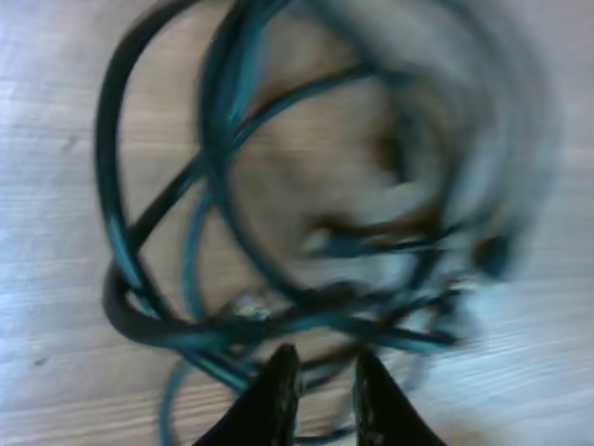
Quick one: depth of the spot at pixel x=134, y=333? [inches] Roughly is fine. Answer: 7 in
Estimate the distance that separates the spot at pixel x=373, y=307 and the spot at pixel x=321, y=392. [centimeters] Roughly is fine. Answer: 6 cm
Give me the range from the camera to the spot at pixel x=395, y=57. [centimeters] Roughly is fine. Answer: 17 cm
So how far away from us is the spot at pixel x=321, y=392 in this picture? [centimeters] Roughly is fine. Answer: 25 cm
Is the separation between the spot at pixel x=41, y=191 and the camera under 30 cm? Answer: Yes
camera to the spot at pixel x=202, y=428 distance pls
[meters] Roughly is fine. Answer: 0.23 m
